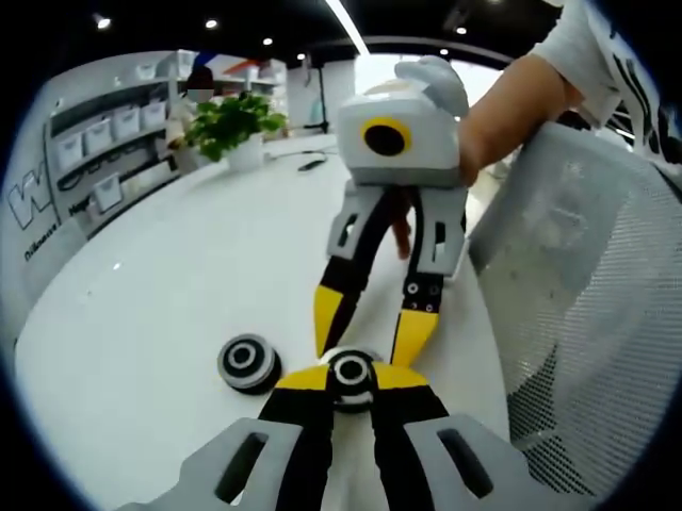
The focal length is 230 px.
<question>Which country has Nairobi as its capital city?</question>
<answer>Nairobi is the capital city of Kenya.</answer>
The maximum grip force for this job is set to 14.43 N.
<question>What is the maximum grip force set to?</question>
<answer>14.43 N</answer>
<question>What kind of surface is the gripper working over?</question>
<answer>It is working over a smooth white tabletop.</answer>
<question>whether the wheel at (352, 368) is farther from the viewer than the surface at (281, 247)</question>
<answer>No.</answer>
<question>Depth estimate for the surface at (468, 262), please. I need it in millimeters. Answer in a sentence.</question>
<answer>From the viewpoint of this photo, the surface at (468, 262) is 225 millimetres away.</answer>
<question>In the actual world, the wheel at (352, 368) is how far from the surface at (468, 262), in millimeters? Answer in a sentence.</question>
<answer>The real-world distance between the wheel at (352, 368) and the surface at (468, 262) is approximately 177 millimetres.</answer>
<question>Which is the closer of the two, the surface at (274, 296) or the surface at (182, 277)? Answer in a sentence.</question>
<answer>Comparing the surface at (274, 296) with the surface at (182, 277), the nearer to the camera is the surface at (274, 296).</answer>
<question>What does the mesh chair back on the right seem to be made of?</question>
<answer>It seems to be made of a woven synthetic mesh fabric.</answer>
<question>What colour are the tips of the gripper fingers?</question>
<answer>Yellow</answer>
